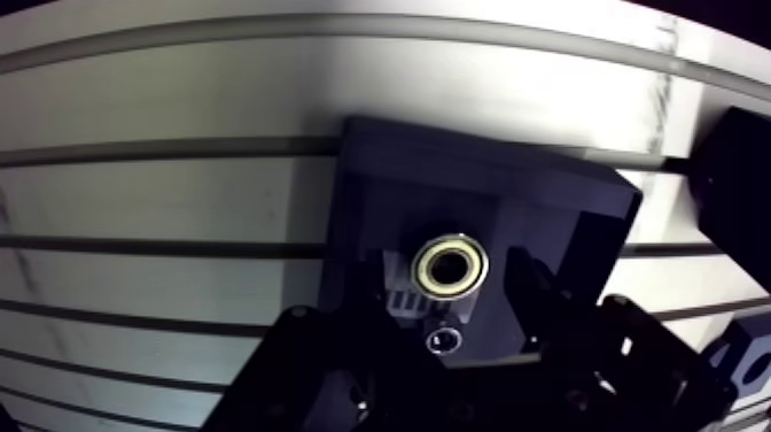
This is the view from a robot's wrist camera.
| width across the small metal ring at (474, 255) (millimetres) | 32 |
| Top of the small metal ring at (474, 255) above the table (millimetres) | 22 |
